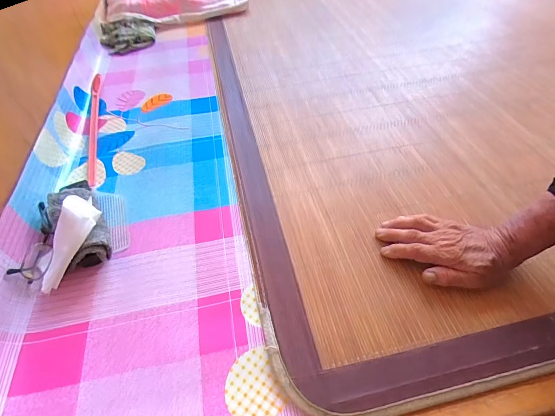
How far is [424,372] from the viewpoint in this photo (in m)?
0.337

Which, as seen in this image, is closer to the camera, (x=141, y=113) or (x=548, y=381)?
(x=548, y=381)

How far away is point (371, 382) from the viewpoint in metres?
0.334

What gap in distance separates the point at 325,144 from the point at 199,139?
23.2cm

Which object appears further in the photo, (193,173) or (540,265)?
(193,173)

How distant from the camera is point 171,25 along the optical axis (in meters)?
1.008

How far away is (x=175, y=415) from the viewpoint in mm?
327

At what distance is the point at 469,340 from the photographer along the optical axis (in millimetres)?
355

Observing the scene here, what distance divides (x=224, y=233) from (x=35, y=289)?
0.811ft

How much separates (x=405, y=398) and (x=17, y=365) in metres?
0.416

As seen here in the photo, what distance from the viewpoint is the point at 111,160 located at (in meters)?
0.581

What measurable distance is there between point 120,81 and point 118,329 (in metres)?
0.654

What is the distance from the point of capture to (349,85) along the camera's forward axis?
69.8cm

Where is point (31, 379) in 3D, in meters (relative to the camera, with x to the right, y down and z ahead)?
(-0.266, 0.185, 0.350)

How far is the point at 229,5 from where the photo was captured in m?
1.058

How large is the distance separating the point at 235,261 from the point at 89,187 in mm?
282

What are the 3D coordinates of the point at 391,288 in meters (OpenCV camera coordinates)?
(0.138, 0.097, 0.392)

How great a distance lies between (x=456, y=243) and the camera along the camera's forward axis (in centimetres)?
39.2

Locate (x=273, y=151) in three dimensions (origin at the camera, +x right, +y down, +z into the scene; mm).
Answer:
(-6, -99, 571)

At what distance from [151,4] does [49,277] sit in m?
0.936

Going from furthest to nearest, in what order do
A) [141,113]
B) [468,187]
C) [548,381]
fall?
[141,113] > [468,187] > [548,381]

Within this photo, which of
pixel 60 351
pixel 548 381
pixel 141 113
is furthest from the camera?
pixel 141 113

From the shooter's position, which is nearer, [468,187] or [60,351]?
[60,351]
